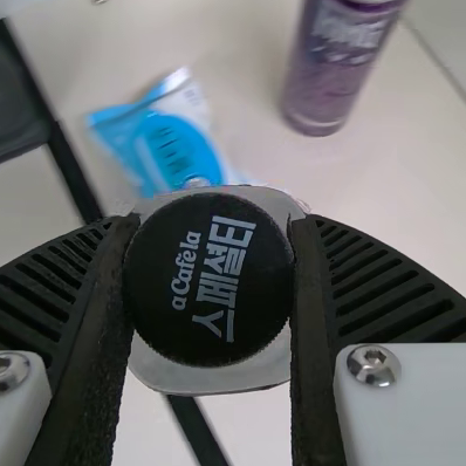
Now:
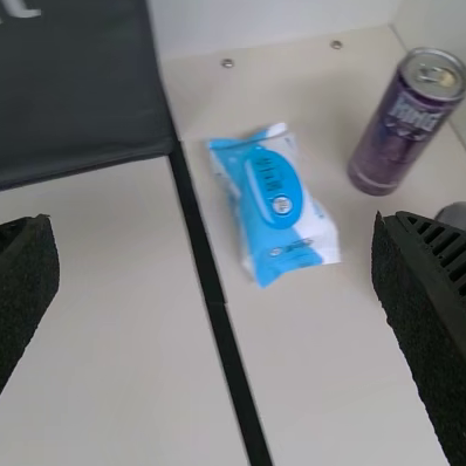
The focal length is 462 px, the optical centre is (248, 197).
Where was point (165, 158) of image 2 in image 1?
[44, 148]
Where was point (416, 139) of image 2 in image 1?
[357, 62]
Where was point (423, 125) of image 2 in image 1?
[363, 42]
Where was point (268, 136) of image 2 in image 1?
[165, 92]
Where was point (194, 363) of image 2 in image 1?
[133, 410]
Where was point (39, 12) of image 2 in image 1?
out of view
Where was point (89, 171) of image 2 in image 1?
out of view
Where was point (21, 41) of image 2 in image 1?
out of view
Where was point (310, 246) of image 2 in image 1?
hidden
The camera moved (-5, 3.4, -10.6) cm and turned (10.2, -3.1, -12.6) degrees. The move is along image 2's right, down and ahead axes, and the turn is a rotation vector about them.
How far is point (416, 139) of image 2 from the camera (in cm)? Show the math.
In image 1: (357, 62)
Lens distortion: small
With the camera's turn undone = (357, 62) rotated by (-10.2, 3.1, 12.6) degrees = (398, 175)
Parallax in y = 175 - 139 = 36 px
Pixels from centre = 175 - 197 = -22 px
Depth = (focal length × move down - pixels from centre × move ahead) / parallax = (462 × 3.4 - (-22) × (-10.6)) / 36 = (1570.8 - 233.2) / 36 = 1337.6 / 36 = 37.2 cm
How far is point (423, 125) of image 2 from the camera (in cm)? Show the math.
In image 1: (363, 42)
Lens distortion: small
With the camera's turn undone = (363, 42) rotated by (-10.2, 3.1, 12.6) degrees = (407, 157)
Parallax in y = 157 - 125 = 32 px
Pixels from centre = 157 - 197 = -40 px
Depth = (focal length × move down - pixels from centre × move ahead) / parallax = (462 × 3.4 - (-40) × (-10.6)) / 32 = (1570.8 - 424) / 32 = 1146.8 / 32 = 35.8 cm
